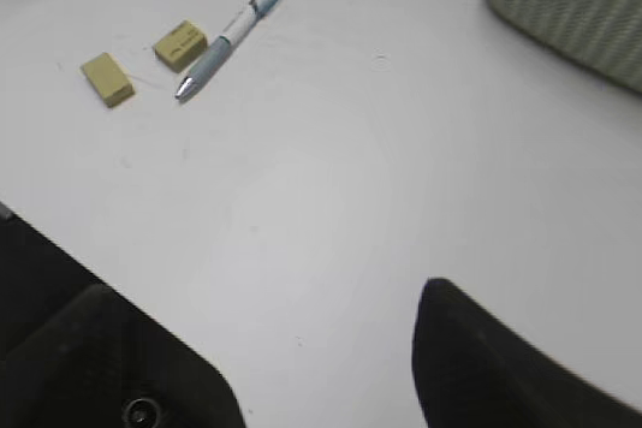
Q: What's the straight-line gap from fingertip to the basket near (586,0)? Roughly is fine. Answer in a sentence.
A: The distance from the fingertips to the basket near (586,0) is 312 millimeters.
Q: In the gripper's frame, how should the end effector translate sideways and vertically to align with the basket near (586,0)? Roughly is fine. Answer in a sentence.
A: To line the gripper up with the basket near (586,0) in its own frame, it should move 183 millimeters right and 39 millimeters up.
